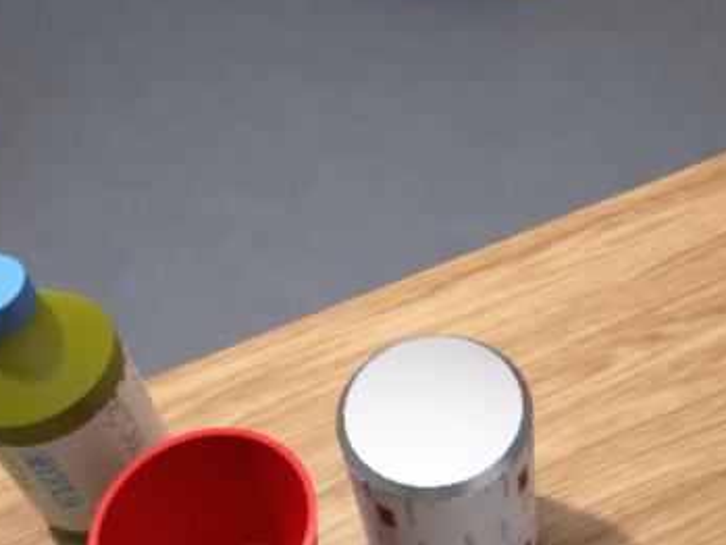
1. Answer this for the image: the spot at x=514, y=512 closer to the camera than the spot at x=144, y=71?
Yes.
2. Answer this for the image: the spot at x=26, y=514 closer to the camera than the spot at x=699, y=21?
Yes.
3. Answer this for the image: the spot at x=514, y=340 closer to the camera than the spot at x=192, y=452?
No.
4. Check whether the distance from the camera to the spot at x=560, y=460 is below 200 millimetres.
No.
